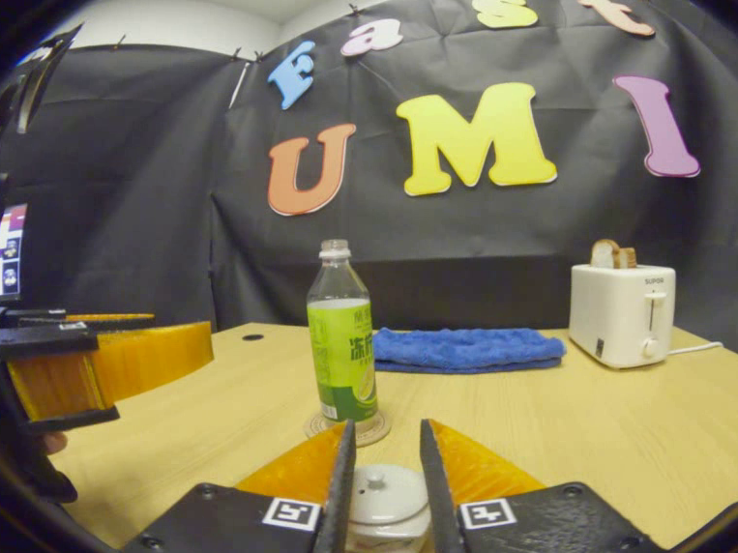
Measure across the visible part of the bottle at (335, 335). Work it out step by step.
Physical span ≈ 5.5 cm
Edge pixels: (310, 338), (371, 333)
Apparent span = √((371 − 310)² + (338 − 333)²) = 61 px
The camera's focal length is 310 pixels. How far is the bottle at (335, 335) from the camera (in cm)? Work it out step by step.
Distance from the camera = focal length × physical span / apparent span = 310 × 5.5 / 61 = 28.0 cm
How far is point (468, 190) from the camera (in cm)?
61.8
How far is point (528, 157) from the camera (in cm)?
55.2
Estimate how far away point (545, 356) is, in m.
0.400
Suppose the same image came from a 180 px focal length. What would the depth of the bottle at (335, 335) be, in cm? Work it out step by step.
Distance from the camera = focal length × physical span / apparent span = 180 × 5.5 / 61 = 16.2 cm
